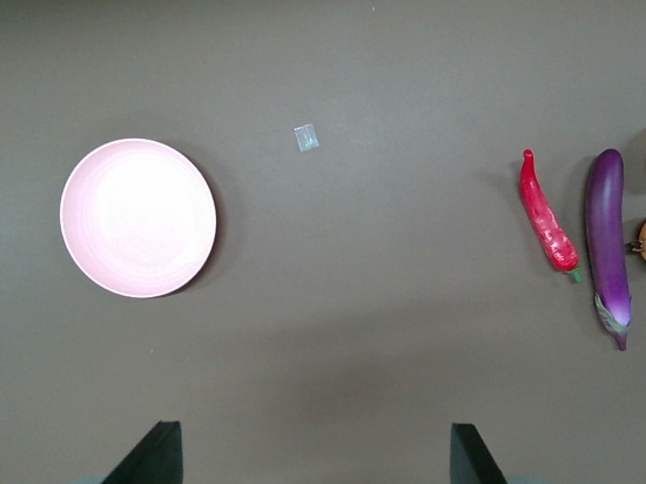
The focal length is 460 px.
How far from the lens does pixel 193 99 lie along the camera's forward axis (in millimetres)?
588

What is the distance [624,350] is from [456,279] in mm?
239

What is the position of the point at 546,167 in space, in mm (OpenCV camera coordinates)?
(279, -93, 556)

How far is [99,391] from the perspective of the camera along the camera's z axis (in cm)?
62.8

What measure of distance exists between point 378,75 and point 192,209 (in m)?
0.288

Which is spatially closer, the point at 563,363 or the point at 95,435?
the point at 563,363

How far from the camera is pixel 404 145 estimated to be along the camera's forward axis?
1.864 feet

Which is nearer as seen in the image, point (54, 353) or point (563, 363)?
point (563, 363)

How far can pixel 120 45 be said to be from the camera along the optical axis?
1.936 ft

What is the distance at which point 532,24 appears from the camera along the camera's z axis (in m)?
0.544

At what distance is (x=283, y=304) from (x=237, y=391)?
136mm

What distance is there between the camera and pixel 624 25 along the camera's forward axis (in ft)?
1.754

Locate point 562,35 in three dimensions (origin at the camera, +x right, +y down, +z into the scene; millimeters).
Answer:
(289, -249, 542)

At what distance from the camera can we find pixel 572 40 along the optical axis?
541mm

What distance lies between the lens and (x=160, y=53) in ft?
1.925

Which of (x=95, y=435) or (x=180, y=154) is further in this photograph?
(x=95, y=435)

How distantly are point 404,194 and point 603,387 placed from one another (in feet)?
1.193

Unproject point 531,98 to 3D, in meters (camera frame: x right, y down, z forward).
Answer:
(0.256, -0.176, 0.551)

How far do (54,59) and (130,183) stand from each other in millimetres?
182

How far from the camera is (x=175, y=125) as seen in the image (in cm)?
59.2

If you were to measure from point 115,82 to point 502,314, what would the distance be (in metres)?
0.574
